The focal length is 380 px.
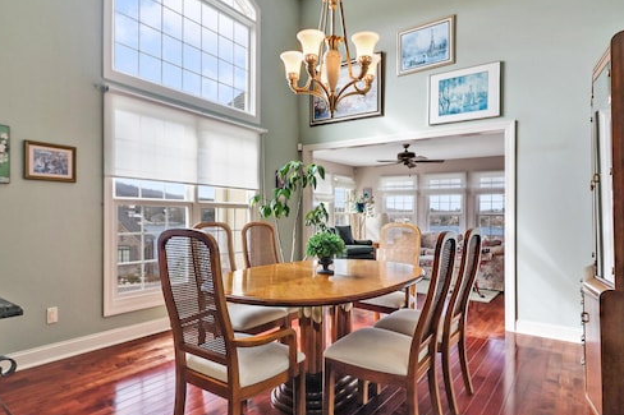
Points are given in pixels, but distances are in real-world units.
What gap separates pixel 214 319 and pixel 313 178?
317 cm

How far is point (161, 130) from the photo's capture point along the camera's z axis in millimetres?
3513

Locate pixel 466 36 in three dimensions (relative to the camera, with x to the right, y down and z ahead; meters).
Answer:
(1.60, -1.78, 4.09)

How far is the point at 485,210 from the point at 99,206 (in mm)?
8011

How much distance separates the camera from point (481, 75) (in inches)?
156

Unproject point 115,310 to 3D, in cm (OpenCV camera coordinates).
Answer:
(-169, 89, 317)

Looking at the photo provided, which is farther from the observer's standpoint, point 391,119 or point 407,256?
point 391,119

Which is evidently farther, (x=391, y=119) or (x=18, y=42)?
(x=391, y=119)

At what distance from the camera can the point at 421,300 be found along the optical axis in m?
5.17

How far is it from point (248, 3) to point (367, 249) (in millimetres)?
4224

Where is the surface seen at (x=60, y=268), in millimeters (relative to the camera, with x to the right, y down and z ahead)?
(-1943, 475, 2848)

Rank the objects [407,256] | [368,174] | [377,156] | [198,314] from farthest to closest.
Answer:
[368,174] → [377,156] → [407,256] → [198,314]

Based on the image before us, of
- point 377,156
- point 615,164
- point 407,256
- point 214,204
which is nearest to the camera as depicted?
point 615,164

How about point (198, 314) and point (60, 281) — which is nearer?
point (198, 314)

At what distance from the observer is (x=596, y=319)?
202cm

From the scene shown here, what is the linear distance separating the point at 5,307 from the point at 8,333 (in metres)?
1.56

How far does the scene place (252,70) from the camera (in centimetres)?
463

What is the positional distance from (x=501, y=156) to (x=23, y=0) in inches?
338

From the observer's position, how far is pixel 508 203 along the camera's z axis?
3831mm

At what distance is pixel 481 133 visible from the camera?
160 inches

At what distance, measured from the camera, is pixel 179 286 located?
1.55 meters

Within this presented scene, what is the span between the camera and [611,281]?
201cm

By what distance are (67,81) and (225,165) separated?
66.2 inches
